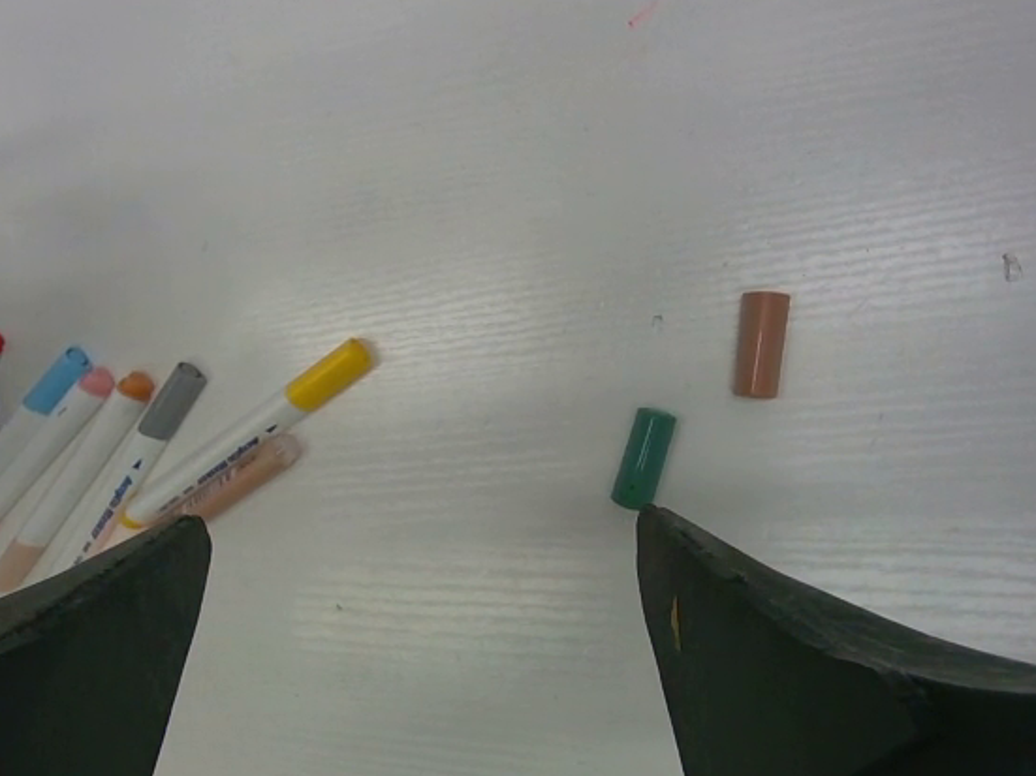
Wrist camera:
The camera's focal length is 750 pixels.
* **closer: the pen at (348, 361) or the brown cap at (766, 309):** brown cap
